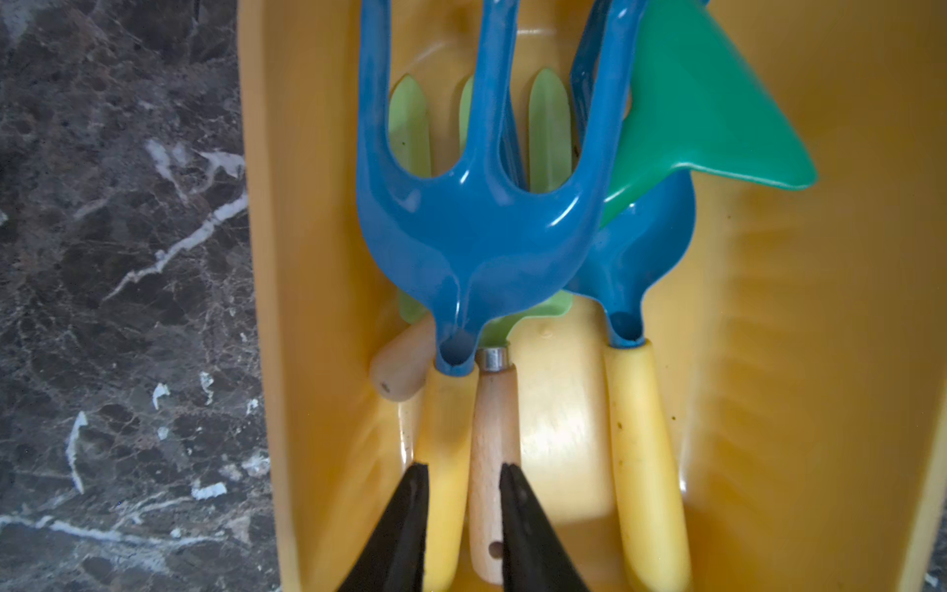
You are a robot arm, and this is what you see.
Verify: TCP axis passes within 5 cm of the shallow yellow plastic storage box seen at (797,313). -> no
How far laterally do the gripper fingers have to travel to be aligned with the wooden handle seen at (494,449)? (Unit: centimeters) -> 1.2 right
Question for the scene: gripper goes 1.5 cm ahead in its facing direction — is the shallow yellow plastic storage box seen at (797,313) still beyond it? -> yes
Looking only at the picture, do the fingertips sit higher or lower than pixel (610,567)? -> higher
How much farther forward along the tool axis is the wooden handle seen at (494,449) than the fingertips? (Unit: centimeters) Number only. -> 2.3
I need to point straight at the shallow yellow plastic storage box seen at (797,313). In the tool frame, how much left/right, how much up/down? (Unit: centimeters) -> 11.1 right, 3.4 up
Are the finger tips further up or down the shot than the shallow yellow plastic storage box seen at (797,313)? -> down
